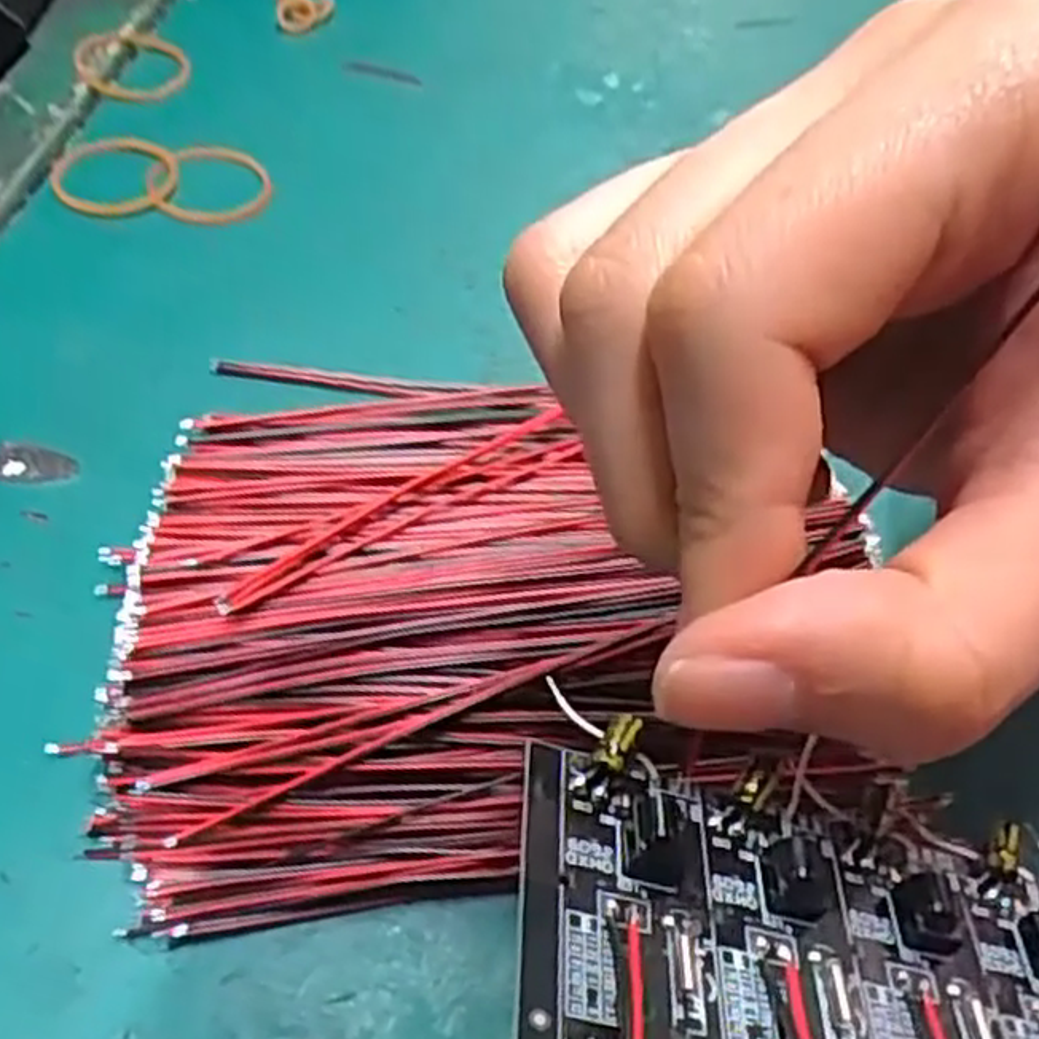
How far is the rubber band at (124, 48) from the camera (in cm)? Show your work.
Edges: (73, 54), (190, 77)
Physical size ≈ 3.4 cm
Apparent size = sqrt((190 - 73)^2 + (77 - 54)^2) = 119 px
Focal length ≈ 1110 px
Distance from the camera = focal length * physical size / apparent size = 1110 * 3.4 / 119 = 31.7 cm
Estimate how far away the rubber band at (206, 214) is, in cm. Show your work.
Edges: (156, 199), (271, 198)
Physical size ≈ 3.0 cm
Apparent size = sqrt((271 - 156)^2 + (199 - 198)^2) = 115 px
Distance from the camera = focal length * physical size / apparent size = 1110 * 3.0 / 115 = 29.0 cm
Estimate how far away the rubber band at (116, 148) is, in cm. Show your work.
Edges: (48, 179), (178, 179)
Physical size ≈ 3.4 cm
Apparent size = 178 - 48 = 130 px
Distance from the camera = focal length * physical size / apparent size = 1110 * 3.4 / 130 = 29.0 cm
